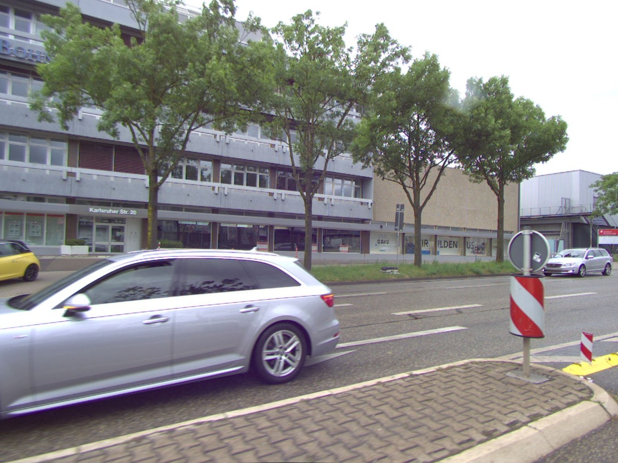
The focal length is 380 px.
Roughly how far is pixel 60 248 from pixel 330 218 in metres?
20.4

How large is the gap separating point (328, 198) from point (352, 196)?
2215mm

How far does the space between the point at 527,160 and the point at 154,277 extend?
26798 millimetres

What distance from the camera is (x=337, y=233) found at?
4086 cm

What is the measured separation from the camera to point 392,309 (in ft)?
29.1

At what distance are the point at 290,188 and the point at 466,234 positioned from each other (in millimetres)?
25010

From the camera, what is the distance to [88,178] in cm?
2433

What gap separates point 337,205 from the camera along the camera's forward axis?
34.8 m

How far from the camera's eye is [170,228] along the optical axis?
37.3 meters

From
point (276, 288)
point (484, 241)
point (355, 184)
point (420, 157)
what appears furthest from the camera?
point (484, 241)

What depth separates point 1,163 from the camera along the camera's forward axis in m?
23.0

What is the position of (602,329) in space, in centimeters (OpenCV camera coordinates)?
(518, 166, 696)

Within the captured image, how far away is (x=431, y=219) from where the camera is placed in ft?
141

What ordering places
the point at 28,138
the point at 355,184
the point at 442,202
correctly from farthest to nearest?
1. the point at 442,202
2. the point at 355,184
3. the point at 28,138

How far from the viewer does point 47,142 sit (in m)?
24.3

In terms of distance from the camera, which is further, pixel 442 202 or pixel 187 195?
pixel 442 202

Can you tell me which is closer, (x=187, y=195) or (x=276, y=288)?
(x=276, y=288)

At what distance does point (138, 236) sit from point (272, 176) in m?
11.8

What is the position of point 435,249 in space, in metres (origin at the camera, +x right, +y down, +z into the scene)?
(14.50, 2.02, 44.35)

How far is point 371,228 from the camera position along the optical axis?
3819cm

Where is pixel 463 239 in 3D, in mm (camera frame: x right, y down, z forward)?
(18391, 885, 46237)

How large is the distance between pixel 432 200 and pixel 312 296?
41132 millimetres

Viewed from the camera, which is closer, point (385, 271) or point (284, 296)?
point (284, 296)
